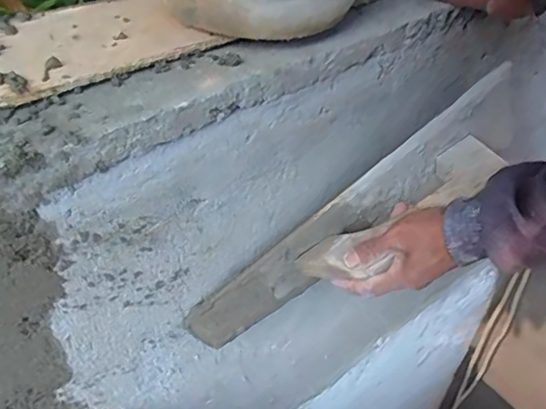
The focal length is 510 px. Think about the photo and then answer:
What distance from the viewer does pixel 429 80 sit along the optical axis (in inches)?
20.36

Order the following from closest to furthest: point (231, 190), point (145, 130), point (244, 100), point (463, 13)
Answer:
point (145, 130)
point (244, 100)
point (231, 190)
point (463, 13)

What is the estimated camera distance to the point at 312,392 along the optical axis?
32.85 inches

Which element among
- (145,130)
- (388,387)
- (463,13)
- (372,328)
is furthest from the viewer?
(388,387)

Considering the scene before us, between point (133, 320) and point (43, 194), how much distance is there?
163mm

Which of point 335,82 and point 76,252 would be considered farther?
point 335,82

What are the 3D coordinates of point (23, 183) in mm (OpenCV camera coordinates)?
(-142, -12, 291)

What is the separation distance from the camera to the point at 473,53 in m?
0.549

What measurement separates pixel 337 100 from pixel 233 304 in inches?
8.26

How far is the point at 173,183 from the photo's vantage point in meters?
0.372

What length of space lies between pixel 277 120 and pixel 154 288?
0.557 ft

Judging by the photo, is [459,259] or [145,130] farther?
[459,259]

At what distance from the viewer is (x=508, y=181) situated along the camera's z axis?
406mm

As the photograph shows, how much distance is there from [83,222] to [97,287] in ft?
0.214

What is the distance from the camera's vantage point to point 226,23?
36.4cm

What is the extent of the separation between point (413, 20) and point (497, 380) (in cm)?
125.8

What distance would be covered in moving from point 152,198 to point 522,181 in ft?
0.915

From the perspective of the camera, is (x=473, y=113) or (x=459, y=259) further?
(x=473, y=113)

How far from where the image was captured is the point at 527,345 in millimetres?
1277

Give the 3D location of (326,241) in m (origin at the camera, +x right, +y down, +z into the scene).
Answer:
(0.052, 0.035, 0.493)

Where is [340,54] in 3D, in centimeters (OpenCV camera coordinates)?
(5.3, -11.8, 40.5)

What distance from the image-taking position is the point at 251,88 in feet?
1.201

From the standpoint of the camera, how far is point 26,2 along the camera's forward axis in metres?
1.283
